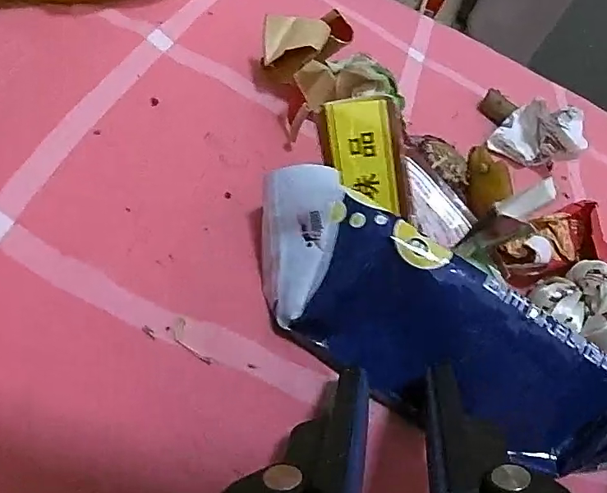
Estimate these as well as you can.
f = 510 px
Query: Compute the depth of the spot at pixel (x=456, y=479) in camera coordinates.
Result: 79 millimetres
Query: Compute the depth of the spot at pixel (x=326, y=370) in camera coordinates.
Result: 127 millimetres
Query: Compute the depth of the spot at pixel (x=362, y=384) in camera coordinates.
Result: 110 millimetres
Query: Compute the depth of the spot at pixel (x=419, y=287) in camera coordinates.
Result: 118 millimetres
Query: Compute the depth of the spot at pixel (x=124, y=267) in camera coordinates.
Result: 127 millimetres
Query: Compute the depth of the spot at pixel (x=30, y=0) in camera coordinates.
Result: 171 millimetres
